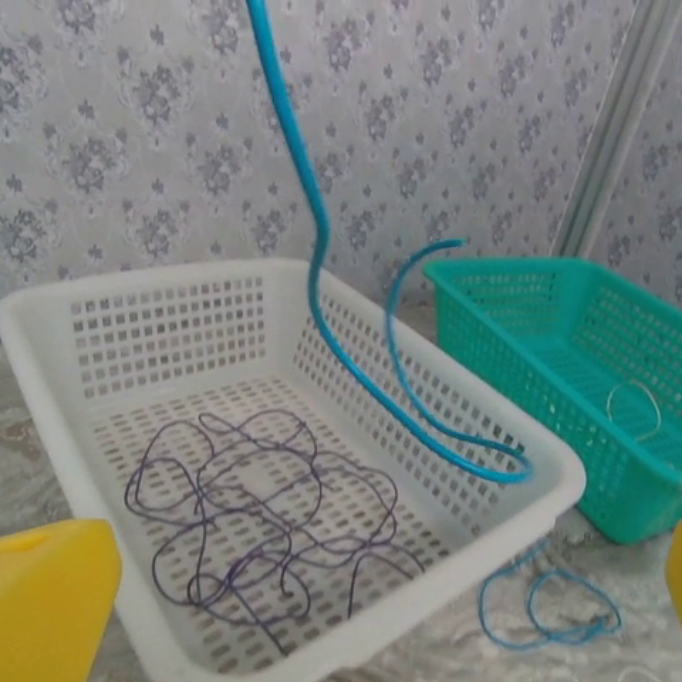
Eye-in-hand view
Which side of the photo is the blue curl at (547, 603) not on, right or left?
left
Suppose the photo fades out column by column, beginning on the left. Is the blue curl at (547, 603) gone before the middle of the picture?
no
